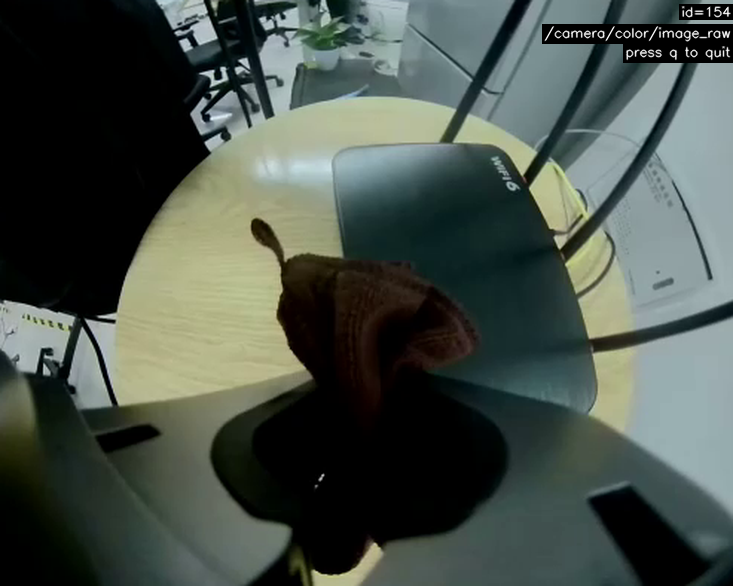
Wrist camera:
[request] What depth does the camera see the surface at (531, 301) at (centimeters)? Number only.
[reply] 14.4
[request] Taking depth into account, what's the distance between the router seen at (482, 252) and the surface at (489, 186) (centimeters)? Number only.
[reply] 6.6
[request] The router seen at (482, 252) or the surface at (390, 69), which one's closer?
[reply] router seen at (482, 252)
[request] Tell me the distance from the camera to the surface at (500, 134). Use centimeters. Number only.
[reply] 24.9
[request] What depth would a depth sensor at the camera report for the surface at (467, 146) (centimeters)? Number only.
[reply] 17.4
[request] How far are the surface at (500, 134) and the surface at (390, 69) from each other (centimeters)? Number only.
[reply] 72.9
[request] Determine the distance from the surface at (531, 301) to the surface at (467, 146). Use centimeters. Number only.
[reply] 15.1
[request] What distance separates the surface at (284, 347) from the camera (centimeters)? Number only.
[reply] 16.9
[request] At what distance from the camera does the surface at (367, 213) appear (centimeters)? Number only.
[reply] 15.0
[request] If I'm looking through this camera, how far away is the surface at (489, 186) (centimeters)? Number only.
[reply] 16.4
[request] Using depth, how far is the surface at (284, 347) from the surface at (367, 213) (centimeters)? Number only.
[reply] 11.9
